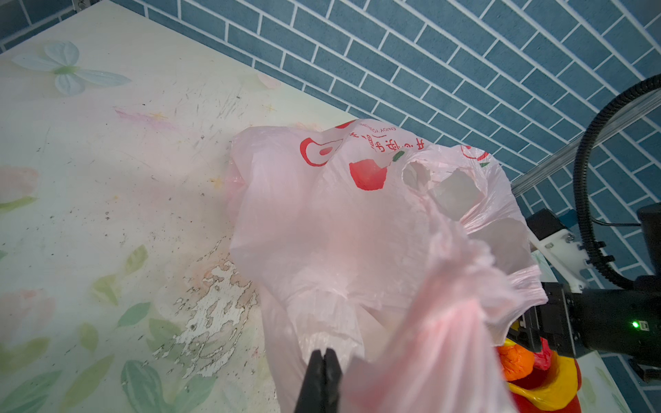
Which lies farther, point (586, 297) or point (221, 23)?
point (221, 23)

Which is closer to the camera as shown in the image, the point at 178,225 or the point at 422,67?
the point at 178,225

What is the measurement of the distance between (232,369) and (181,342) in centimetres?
5.5

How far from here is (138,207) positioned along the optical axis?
27.1cm

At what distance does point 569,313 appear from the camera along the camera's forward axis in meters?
0.22

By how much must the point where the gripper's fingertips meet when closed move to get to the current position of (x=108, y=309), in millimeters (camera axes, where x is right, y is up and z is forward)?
(-199, -26, 118)

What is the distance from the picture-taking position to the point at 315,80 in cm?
58.0

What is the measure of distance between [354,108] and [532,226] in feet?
1.64

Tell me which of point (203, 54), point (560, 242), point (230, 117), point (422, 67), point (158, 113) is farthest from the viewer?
point (422, 67)

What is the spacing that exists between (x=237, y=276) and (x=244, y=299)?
0.089 ft

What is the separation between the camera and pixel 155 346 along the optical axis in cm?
21.4

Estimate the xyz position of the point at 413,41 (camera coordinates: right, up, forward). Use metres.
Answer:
(0.204, 0.377, 0.518)

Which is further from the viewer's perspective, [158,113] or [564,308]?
[158,113]

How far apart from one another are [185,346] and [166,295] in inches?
2.08

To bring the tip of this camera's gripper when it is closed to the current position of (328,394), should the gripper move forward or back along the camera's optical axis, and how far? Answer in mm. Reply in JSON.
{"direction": "back", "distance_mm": 27}

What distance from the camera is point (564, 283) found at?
9.66 inches

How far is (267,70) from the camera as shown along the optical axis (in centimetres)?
56.0

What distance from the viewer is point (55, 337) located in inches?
7.53

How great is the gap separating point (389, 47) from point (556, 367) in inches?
24.66

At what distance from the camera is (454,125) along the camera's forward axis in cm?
67.3

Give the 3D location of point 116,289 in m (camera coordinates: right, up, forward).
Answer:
(-0.199, -0.061, 0.224)

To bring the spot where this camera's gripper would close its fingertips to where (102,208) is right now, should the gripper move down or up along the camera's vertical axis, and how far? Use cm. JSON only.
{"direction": "up", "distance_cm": 6.4}

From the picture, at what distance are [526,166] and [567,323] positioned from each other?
79.7 centimetres

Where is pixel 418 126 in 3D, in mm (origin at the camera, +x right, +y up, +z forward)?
(280, 259, 678)

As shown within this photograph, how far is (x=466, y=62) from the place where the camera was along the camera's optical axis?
54.8 centimetres

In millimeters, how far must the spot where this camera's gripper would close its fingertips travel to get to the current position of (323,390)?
25

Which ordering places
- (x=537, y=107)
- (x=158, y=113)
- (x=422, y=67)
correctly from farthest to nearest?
(x=537, y=107) > (x=422, y=67) > (x=158, y=113)
